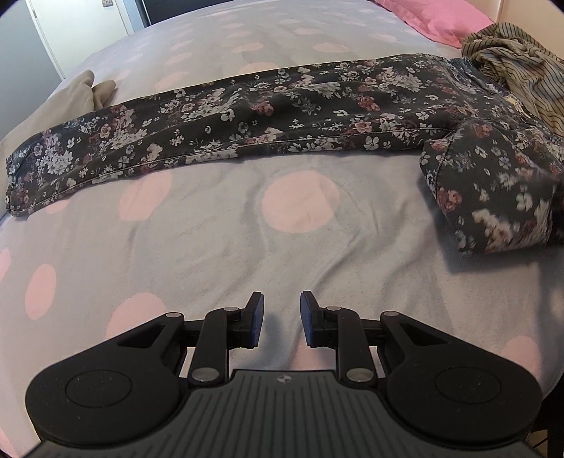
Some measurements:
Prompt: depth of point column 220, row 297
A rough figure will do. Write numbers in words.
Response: One hundred ninety-three millimetres.

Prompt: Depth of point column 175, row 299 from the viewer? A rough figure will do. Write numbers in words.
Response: One hundred ninety-five millimetres.

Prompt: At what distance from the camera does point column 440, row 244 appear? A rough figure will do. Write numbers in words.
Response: One hundred ninety-nine millimetres.

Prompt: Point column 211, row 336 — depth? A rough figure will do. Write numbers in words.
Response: Seventy-nine millimetres.

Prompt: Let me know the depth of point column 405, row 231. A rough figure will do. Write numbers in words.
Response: Two hundred nine millimetres.

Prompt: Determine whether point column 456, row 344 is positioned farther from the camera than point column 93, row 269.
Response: Nope.

